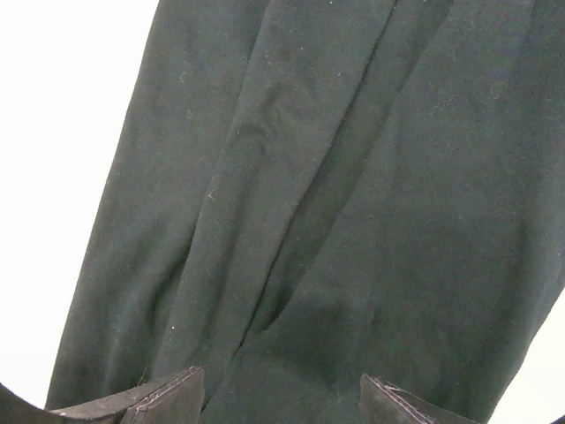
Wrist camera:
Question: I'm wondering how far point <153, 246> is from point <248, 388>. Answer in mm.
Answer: Straight line: 92mm.

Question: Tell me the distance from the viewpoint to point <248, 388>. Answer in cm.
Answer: Maybe 18.4cm.

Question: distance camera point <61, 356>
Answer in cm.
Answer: 20.6cm.

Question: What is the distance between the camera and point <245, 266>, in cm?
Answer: Approximately 18.2cm.

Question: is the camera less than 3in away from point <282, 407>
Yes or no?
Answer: no

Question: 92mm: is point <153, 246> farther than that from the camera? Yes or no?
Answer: yes

